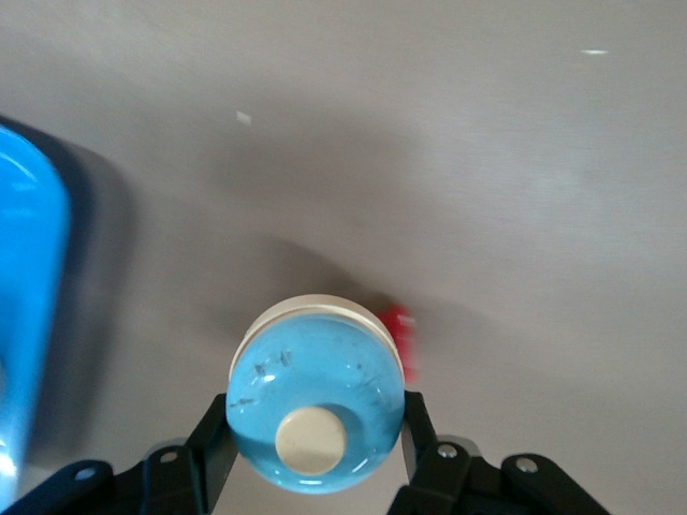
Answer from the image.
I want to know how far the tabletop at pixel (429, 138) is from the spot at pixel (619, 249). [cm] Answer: 10.9 centimeters
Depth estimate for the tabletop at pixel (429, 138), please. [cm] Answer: 20.4 centimeters
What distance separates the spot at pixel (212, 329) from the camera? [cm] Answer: 24.3 centimeters
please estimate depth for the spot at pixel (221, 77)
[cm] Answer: 20.9 centimeters
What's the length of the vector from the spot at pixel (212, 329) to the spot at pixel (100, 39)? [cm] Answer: 16.5 centimeters
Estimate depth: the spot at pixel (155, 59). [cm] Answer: 21.1 centimeters
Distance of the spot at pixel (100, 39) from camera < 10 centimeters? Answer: No
